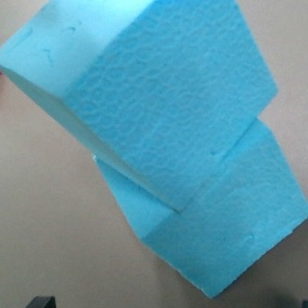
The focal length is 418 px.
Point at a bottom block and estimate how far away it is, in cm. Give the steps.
Pixel: (230, 219)
Edge pixels: (137, 236), (283, 155)
Apparent size = sqrt((283 - 137)^2 + (236 - 155)^2) = 167 px
True size: about 6.1 cm
Distance from the camera = focal length * true size / apparent size = 418 * 6.1 / 167 = 15.3 cm
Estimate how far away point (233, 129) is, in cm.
14.0
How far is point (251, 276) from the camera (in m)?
0.183
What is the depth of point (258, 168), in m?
0.154
